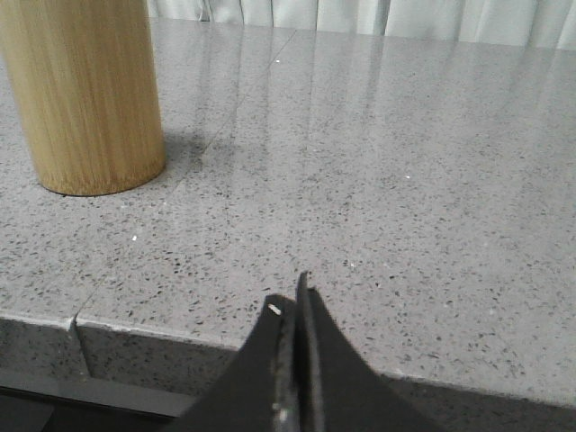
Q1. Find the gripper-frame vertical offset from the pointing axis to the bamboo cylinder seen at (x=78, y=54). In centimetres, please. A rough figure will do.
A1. It's 6 centimetres up in the gripper's frame.

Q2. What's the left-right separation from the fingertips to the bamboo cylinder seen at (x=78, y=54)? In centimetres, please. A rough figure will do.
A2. Roughly 11 centimetres to the left.

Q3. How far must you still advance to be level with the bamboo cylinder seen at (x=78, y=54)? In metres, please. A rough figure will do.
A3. 0.14 metres ahead.

